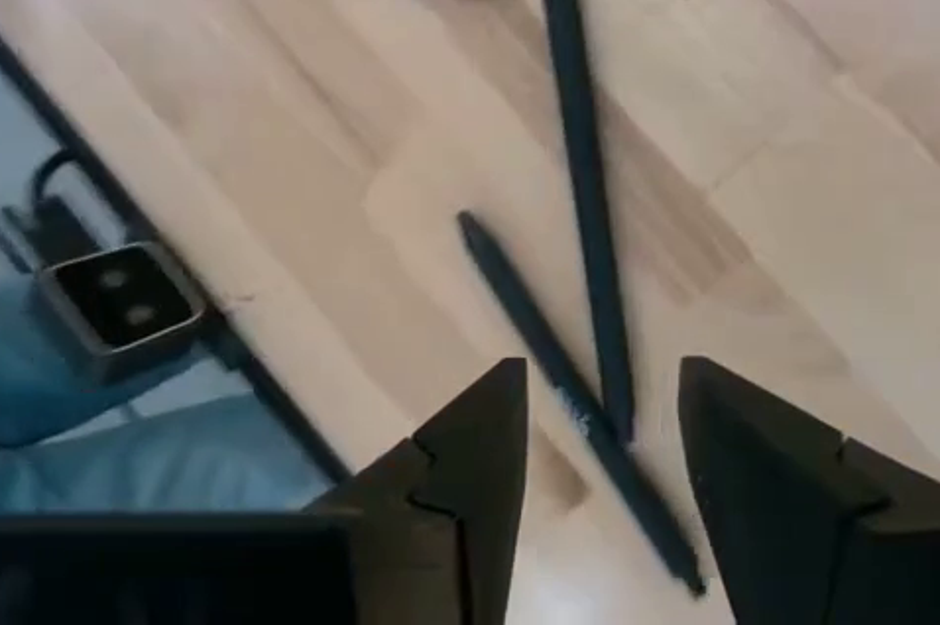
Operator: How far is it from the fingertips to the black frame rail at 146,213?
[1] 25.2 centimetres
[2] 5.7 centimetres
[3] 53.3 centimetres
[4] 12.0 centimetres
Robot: 1
